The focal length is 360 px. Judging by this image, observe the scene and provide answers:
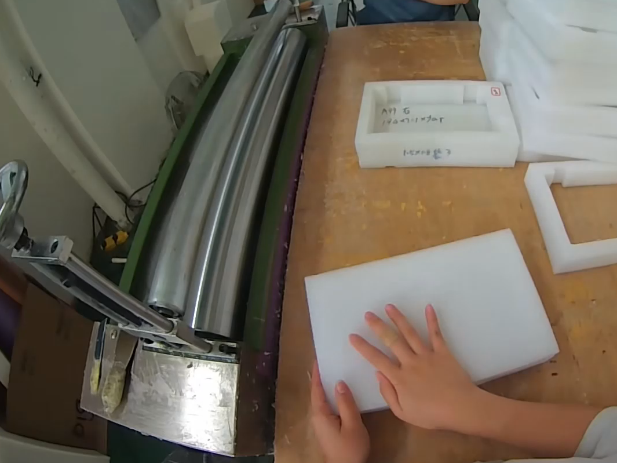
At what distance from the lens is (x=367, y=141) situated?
625 millimetres

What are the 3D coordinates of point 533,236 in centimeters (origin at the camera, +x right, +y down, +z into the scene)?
(36.5, 1.2, 49.9)

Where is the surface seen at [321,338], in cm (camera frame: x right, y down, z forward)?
(1.4, 13.8, 44.7)

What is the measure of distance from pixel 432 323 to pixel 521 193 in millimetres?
322

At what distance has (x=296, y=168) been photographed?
2.264ft

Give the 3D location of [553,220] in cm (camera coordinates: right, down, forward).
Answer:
(38.1, -1.4, 46.2)

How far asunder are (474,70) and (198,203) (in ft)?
2.38

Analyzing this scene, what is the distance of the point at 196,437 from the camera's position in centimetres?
38.0

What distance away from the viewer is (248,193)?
60.5 cm

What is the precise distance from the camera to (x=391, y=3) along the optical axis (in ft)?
3.05

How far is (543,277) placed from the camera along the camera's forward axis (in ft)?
1.52

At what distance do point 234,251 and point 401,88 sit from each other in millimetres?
473

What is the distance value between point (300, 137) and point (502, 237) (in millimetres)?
454

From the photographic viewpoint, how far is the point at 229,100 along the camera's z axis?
1.849ft

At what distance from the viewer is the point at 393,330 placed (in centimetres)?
40.6

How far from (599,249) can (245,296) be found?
0.55 m

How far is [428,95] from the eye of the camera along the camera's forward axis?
2.214 ft
